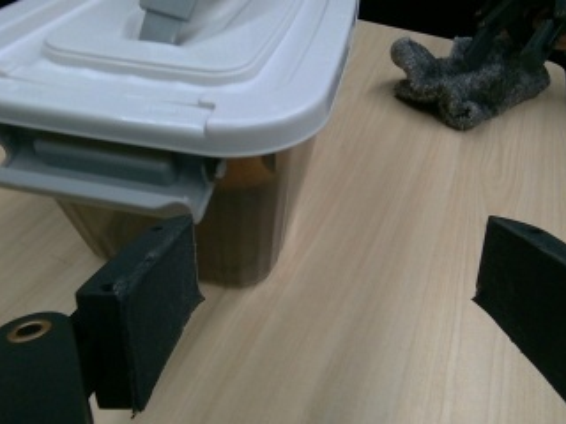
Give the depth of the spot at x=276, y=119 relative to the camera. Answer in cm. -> I'd say 13.5 cm.
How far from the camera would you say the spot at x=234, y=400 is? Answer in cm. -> Roughly 19.8 cm.
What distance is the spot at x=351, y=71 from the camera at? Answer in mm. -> The depth is 458 mm.
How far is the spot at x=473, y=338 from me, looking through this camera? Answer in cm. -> Close to 22.2 cm.
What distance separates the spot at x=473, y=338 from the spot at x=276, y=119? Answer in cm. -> That's roughly 18.0 cm.
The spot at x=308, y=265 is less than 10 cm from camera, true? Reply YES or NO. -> NO
